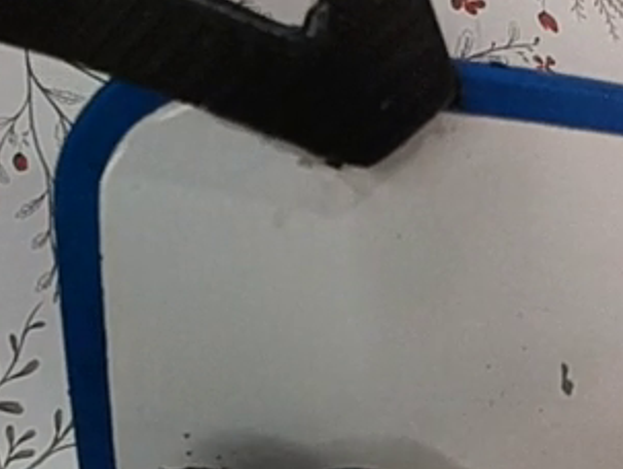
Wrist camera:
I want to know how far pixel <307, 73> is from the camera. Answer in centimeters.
about 6.8 centimeters
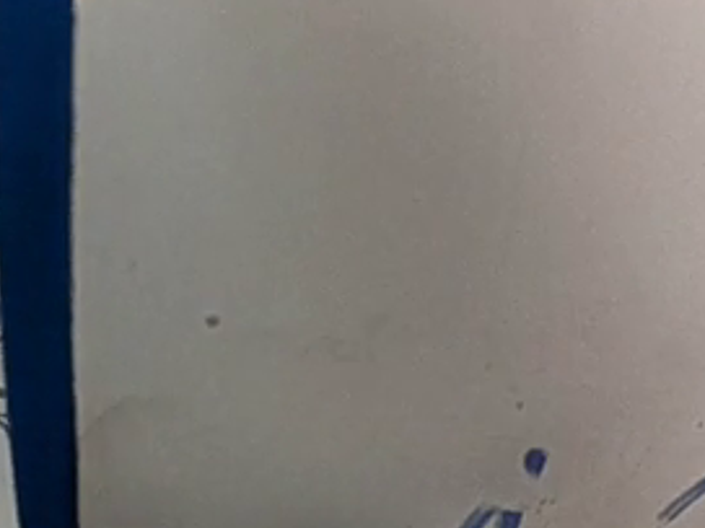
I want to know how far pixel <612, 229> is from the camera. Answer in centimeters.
about 6.7 centimeters
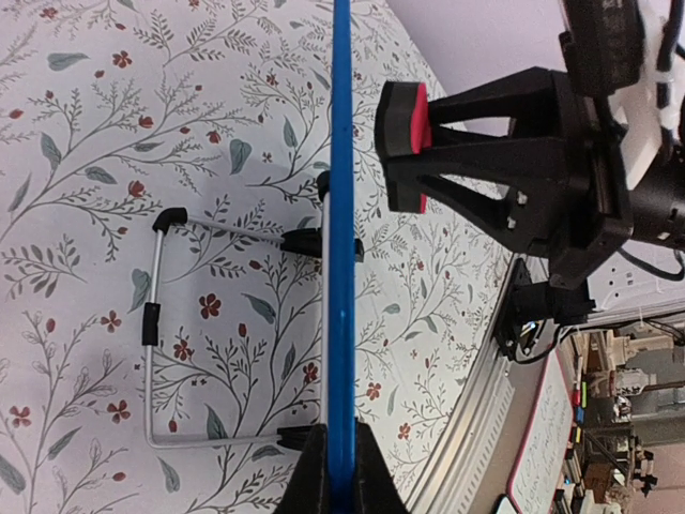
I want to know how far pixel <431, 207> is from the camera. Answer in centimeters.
about 44.6 centimeters
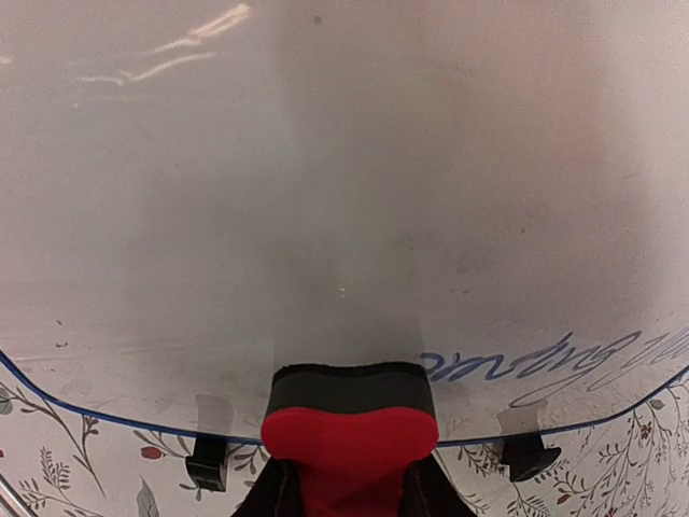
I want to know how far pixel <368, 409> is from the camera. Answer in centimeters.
about 6.9 centimeters
